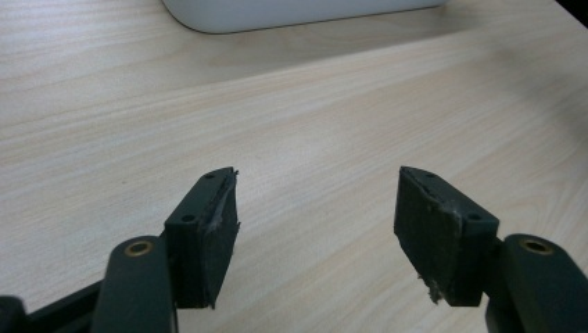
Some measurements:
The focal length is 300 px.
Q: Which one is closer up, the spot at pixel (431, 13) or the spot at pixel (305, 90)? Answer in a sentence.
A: Of the spot at pixel (431, 13) and the spot at pixel (305, 90), the camera is closer to the spot at pixel (305, 90).
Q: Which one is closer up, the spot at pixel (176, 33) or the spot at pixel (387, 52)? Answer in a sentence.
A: Of the spot at pixel (176, 33) and the spot at pixel (387, 52), the camera is closer to the spot at pixel (176, 33).
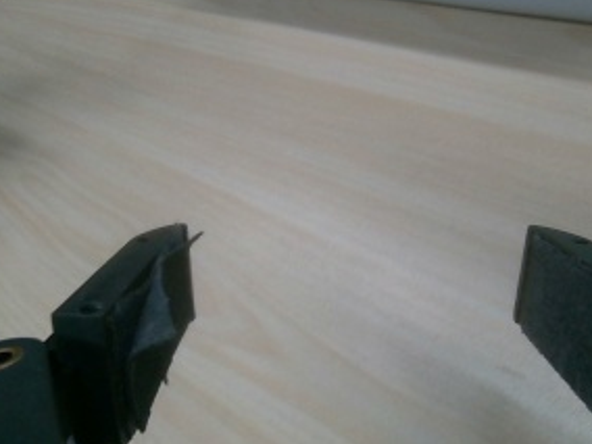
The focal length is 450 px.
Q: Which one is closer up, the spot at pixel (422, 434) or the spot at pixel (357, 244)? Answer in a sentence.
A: Of the spot at pixel (422, 434) and the spot at pixel (357, 244), the camera is closer to the spot at pixel (422, 434).
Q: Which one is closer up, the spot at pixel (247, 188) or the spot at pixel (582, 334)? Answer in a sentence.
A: Of the spot at pixel (247, 188) and the spot at pixel (582, 334), the camera is closer to the spot at pixel (582, 334).
